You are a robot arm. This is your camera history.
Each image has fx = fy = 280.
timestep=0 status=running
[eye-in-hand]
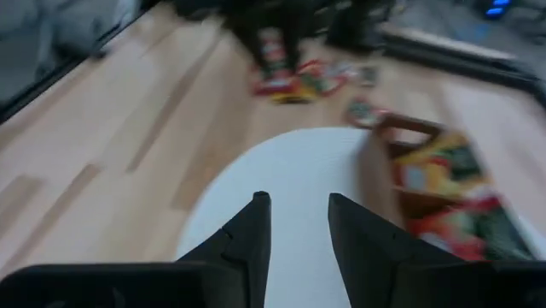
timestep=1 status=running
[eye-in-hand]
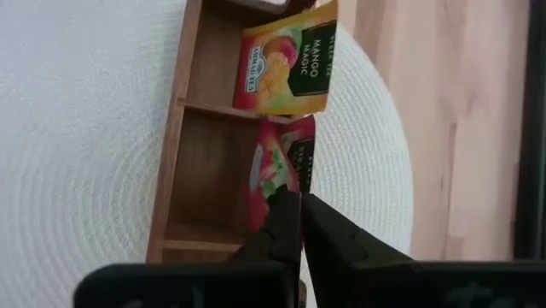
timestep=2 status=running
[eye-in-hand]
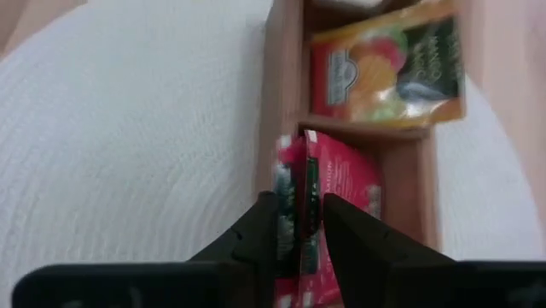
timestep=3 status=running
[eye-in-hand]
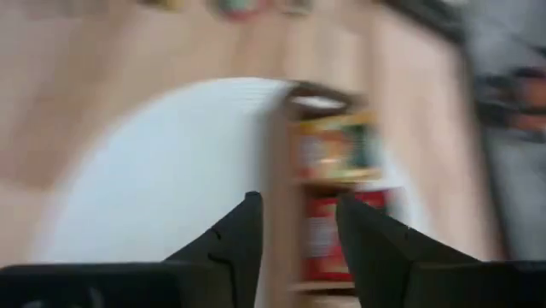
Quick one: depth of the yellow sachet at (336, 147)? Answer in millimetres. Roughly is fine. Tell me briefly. Estimated at 237 mm.
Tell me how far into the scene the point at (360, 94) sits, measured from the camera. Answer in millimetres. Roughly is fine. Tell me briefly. Around 351 mm.
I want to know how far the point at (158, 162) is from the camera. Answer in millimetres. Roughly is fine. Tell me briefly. Somewhere near 217 mm.
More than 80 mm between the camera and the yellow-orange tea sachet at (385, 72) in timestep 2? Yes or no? Yes
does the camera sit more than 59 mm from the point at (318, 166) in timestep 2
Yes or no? Yes
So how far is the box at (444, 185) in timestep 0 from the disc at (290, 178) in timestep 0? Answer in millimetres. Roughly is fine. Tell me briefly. Roughly 139 mm.
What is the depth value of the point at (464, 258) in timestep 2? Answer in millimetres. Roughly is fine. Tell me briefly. The point at (464, 258) in timestep 2 sits about 182 mm away.
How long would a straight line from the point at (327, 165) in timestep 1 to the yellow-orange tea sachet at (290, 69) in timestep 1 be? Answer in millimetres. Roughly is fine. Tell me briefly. Approximately 91 mm.
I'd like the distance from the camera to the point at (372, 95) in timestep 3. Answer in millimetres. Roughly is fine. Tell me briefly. 360 mm.
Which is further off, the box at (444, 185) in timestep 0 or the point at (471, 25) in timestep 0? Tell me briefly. It would be the point at (471, 25) in timestep 0.
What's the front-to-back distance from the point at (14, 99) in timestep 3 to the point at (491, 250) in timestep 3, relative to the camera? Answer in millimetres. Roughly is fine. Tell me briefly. It's 165 mm deeper.
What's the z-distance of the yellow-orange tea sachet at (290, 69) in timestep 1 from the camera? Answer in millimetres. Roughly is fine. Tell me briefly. Approximately 167 mm.
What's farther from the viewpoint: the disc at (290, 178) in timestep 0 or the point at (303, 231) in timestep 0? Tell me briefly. Probably the disc at (290, 178) in timestep 0.
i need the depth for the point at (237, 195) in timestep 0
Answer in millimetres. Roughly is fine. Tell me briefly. Approximately 251 mm.
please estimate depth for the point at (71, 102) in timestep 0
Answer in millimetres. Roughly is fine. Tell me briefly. Around 298 mm.
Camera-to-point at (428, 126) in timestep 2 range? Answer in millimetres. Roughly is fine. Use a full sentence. The camera is 122 mm from the point at (428, 126) in timestep 2.
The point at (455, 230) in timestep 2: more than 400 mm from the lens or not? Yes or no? No
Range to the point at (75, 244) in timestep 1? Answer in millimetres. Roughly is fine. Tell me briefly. Maybe 162 mm.
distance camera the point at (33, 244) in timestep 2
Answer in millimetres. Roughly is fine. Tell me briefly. The depth is 117 mm.
